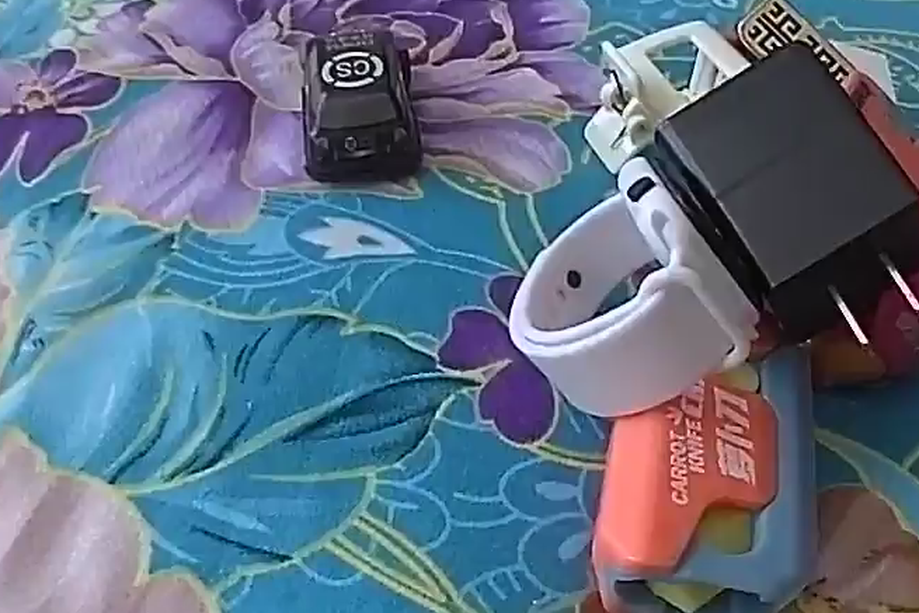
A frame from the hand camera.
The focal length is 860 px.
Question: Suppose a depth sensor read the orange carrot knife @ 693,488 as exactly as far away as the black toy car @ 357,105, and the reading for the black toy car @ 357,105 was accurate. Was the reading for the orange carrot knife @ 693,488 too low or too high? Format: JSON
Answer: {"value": "too high"}

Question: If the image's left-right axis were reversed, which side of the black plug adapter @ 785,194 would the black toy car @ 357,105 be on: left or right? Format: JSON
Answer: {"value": "right"}

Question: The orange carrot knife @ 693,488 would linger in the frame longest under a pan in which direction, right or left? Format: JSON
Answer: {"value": "right"}

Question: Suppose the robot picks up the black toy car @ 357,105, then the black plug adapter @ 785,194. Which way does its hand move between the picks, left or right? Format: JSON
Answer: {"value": "right"}

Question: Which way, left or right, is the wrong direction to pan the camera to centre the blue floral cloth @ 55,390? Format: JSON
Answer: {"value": "right"}

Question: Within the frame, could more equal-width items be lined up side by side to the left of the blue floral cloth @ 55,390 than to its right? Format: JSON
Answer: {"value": "no"}

